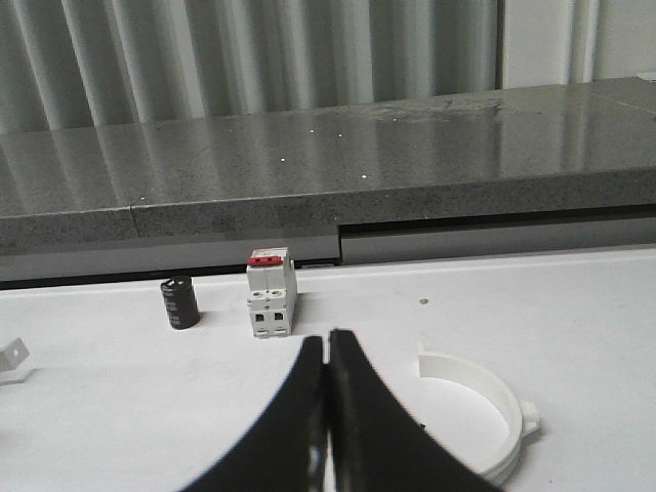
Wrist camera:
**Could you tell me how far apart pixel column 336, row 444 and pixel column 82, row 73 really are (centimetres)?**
approximately 114.1 cm

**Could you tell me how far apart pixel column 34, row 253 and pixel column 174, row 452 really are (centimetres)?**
approximately 38.0 cm

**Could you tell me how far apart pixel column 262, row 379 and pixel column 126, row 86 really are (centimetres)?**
approximately 86.9 cm

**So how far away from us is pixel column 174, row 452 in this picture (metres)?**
approximately 0.360 m

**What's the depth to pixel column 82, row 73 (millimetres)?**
approximately 1048 mm

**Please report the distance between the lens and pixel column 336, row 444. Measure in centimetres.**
approximately 9.2 cm

